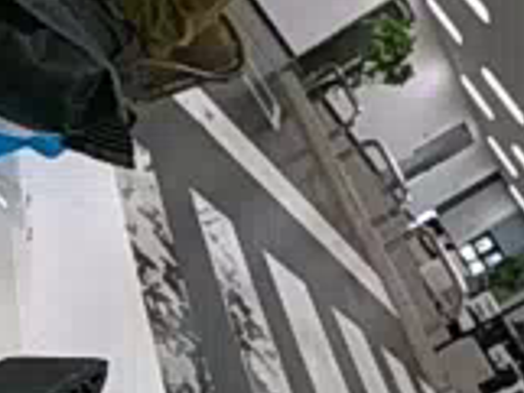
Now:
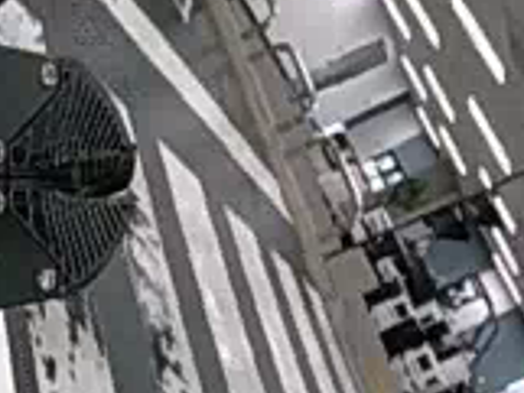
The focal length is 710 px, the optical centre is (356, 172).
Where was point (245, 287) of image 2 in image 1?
[361, 390]
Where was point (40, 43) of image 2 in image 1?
[150, 172]
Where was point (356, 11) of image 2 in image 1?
[437, 98]
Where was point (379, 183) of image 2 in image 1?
[478, 266]
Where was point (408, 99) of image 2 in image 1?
[499, 178]
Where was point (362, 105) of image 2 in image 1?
[453, 189]
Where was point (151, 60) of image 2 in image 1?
[247, 170]
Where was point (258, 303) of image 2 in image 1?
out of view
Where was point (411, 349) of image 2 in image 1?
out of view
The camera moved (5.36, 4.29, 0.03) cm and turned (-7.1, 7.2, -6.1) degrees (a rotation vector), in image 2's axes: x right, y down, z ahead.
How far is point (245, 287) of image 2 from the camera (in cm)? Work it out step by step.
Match in image 1: (361, 390)
Lens distortion: small
With the camera's turn undone = (361, 390) rotated by (7.1, -7.2, 6.1) degrees = (254, 293)
Shift in x = 254 - 245 = 9 px, too small to triangulate
Estimated depth ≈ 433.9 cm
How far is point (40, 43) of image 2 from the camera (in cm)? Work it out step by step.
Match in image 1: (150, 172)
Lens distortion: small
With the camera's turn undone = (150, 172) rotated by (7.1, -7.2, 6.1) degrees = (53, 53)
Shift in x = 53 - 40 = 13 px
Pixels from centre = 53 - 356 = -303 px
Depth = (focal length * move right - pixels from centre * move ahead) / shift = (710 * 5.36 - (-303) * 0.03) / 13 = (3805.6 - (-9.09)) / 13 = 3814.69 / 13 = 293.4 cm
